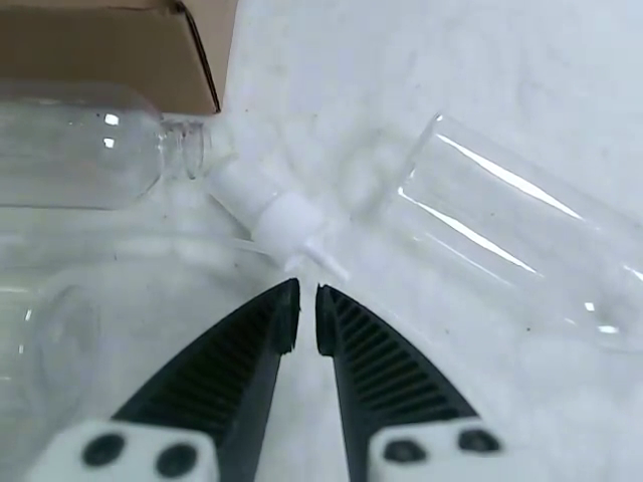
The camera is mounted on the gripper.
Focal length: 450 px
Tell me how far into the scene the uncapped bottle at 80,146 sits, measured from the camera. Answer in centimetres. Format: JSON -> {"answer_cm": 18}
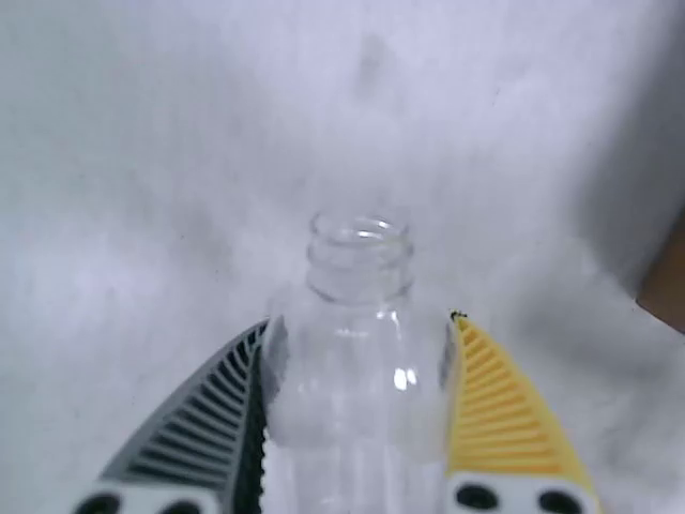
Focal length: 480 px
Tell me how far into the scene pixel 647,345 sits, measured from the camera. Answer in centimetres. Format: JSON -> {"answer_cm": 16}
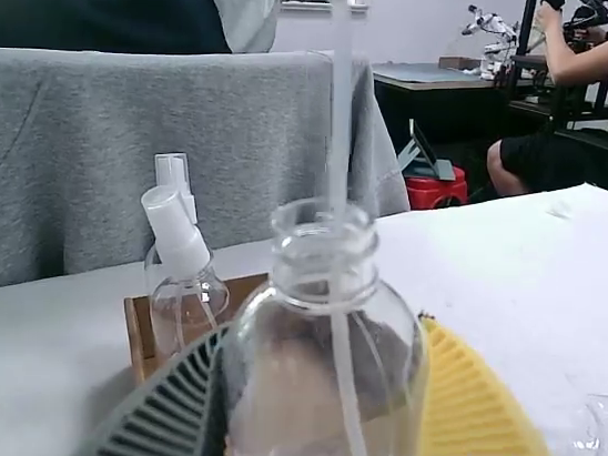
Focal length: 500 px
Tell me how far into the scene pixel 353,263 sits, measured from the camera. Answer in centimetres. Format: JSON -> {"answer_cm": 10}
